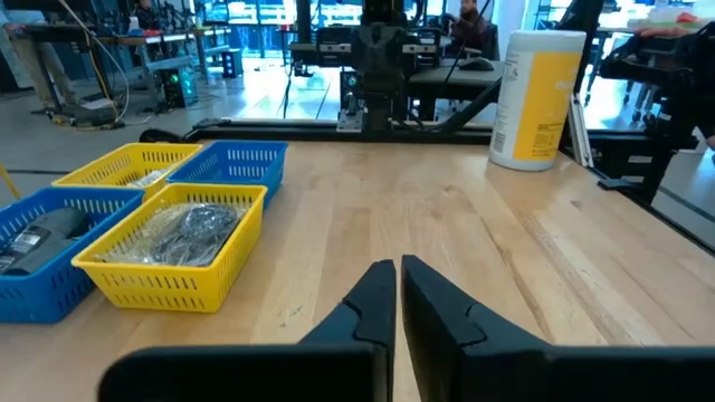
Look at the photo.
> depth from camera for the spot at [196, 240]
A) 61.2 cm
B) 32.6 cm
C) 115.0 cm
B
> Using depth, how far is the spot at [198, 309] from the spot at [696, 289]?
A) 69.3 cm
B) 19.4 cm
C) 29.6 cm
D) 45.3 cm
D
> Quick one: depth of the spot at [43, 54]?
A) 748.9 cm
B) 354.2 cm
B
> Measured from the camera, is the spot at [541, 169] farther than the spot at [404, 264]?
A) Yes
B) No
A
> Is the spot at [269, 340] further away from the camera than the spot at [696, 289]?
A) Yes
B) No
B
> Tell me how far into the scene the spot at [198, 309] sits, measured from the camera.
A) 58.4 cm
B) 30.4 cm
B
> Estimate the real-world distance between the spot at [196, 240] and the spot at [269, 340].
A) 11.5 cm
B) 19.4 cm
A
